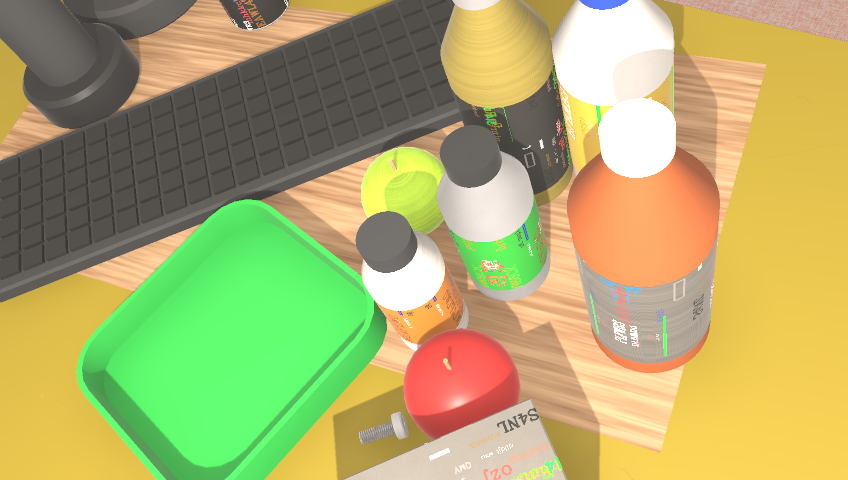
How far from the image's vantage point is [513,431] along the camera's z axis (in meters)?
0.398

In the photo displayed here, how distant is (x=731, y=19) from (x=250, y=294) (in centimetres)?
38.0

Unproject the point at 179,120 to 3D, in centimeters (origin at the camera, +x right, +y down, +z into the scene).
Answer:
(-18.8, -9.2, 64.6)

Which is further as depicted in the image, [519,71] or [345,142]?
[345,142]

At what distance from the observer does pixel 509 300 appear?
0.518 m

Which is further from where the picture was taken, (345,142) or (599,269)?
(345,142)

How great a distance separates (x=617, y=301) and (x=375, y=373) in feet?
0.575

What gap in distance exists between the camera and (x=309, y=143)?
23.65 inches

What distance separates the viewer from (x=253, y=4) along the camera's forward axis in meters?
0.672

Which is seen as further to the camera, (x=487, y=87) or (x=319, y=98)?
(x=319, y=98)

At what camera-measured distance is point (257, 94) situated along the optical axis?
25.16 inches

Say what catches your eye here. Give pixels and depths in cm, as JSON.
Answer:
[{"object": "bottle", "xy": [492, 215], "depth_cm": 44.1}, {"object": "keyboard", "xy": [224, 142], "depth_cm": 62.2}]

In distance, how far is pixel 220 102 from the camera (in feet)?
2.127

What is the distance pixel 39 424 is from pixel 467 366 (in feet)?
1.017

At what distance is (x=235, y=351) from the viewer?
54.7cm

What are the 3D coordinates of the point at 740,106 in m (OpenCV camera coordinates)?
(0.205, -0.087, 0.545)

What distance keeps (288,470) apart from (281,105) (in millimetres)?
271

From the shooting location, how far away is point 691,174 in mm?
358
